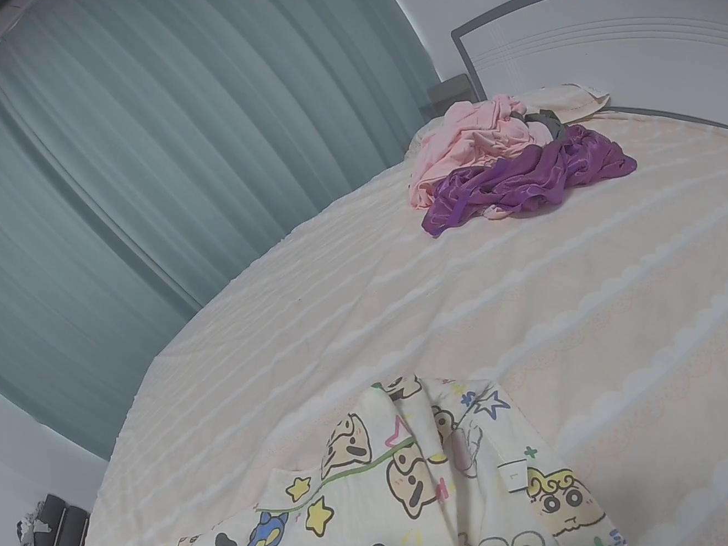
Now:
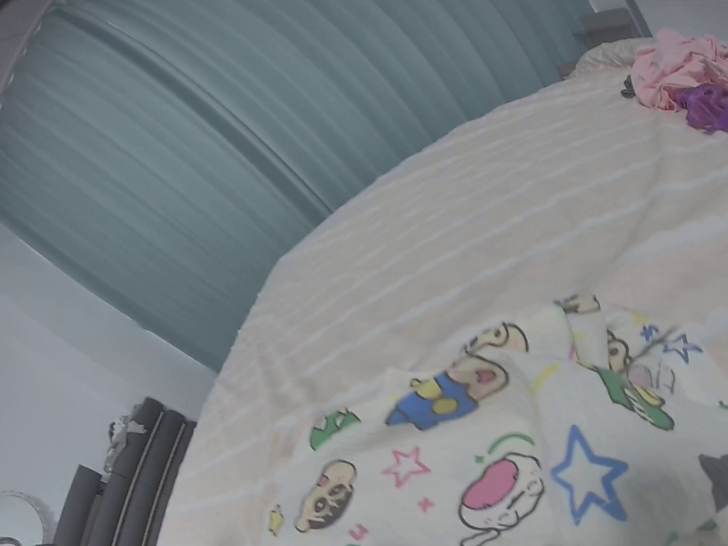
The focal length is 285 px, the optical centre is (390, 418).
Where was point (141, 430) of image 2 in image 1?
[47, 529]
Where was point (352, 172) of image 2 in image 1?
[215, 267]
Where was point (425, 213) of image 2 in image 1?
[223, 352]
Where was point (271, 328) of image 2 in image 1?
[132, 448]
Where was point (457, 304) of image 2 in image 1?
[200, 465]
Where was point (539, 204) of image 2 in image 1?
[266, 363]
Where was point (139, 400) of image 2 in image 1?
[41, 498]
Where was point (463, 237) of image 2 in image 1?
[223, 394]
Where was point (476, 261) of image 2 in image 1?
[218, 424]
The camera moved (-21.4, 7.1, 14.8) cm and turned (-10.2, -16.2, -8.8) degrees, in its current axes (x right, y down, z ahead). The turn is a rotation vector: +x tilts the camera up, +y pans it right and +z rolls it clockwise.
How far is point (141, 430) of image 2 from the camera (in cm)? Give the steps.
Match in image 1: (47, 529)
Lens distortion: too large to triangulate
Depth: about 155.6 cm
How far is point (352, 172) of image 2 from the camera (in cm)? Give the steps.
Match in image 1: (215, 267)
Lens distortion: too large to triangulate
Depth: about 109.7 cm
